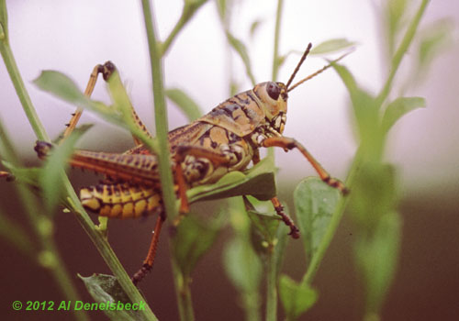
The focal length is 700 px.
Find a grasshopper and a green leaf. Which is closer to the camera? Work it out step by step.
Grasshopper: at (192, 154), depth ~ 18.0 cm
Green leaf: at (379, 258), depth ~ 14.6 cm
Depths: 14.6 < 18.0
Closer: green leaf
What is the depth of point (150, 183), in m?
0.182
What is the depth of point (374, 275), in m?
0.147
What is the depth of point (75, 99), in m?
0.135
